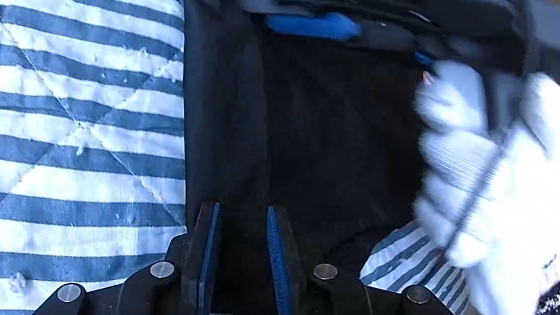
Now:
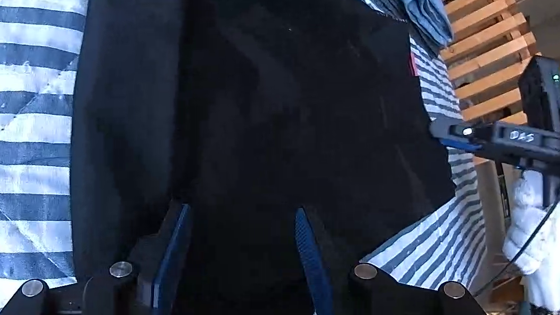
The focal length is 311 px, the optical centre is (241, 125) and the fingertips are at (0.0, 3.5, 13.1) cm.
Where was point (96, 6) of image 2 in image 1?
[192, 14]
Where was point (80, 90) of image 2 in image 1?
[188, 79]
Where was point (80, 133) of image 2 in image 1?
[190, 113]
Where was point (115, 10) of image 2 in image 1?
[212, 17]
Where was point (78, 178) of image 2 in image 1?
[190, 149]
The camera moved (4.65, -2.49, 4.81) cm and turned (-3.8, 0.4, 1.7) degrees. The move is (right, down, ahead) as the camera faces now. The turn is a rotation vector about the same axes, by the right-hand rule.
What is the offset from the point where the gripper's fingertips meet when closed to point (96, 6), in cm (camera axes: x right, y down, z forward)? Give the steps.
In image 1: (192, 14)
Lens distortion: too large to triangulate
Estimated depth: about 14.9 cm
Right of the camera: about -8.0 cm
Down from the camera: about -6.6 cm
Offset = (right, down, depth) - fingertips = (-8.0, -6.6, 14.9) - (0.0, 3.5, 13.1) = (-8.0, -10.1, 1.8) cm
Between the fingers? no
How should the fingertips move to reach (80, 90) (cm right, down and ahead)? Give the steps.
In image 1: (188, 79)
Lens distortion: too large to triangulate
Estimated depth: about 13.4 cm
Right of the camera: about -7.7 cm
Down from the camera: about -1.7 cm
Offset = (right, down, depth) - fingertips = (-7.7, -1.7, 13.4) - (0.0, 3.5, 13.1) = (-7.7, -5.2, 0.3) cm
Between the fingers? no
